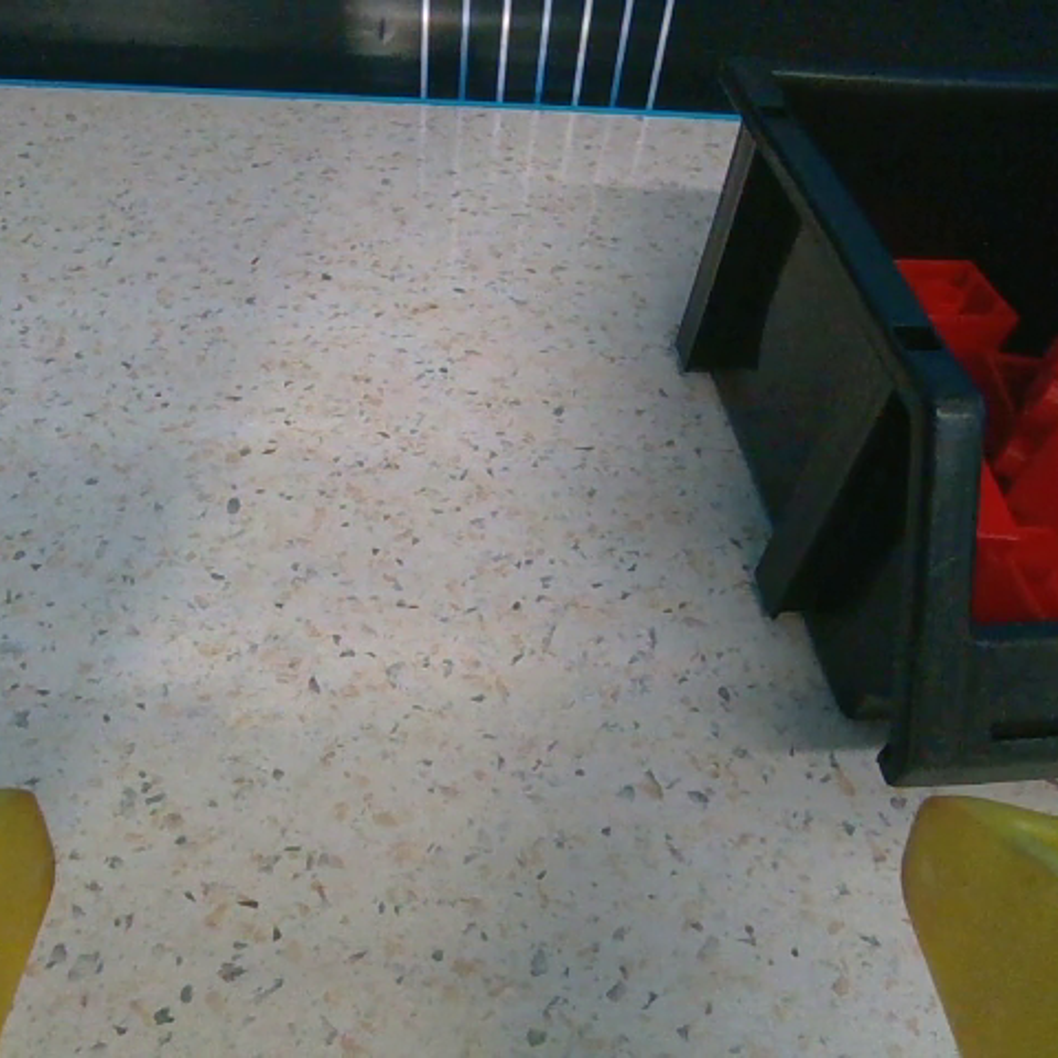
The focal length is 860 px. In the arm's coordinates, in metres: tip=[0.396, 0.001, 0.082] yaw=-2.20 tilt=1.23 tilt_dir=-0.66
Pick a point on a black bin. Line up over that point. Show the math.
Black bin: pixel (860, 170)
Where the gripper would land: (442, 1014)
Error right in the picture ≈ 0.109 m
Error up in the picture ≈ 0.199 m
Picture right, in the arm's axes = (cos(yaw), sin(yaw)) = (cos(-2.20), sin(-2.20)) = (-0.589, -0.808)
Picture up, in the arm's axes = (-sin(yaw), cos(yaw)) = (0.808, -0.589)
Move = error right × picture right + error up × picture up = 0.109 × (-0.589, -0.808) + 0.199 × (0.808, -0.589) = (0.097, -0.205) m
Target = tip + move = (0.396, 0.001) + (0.097, -0.205) = (0.493, -0.204) m
Length of the move = √(0.097² + (-0.205)²) = 0.227 m
Lined up before the move (within 0.02 m)? 0.227 ≥ 0.02, so no
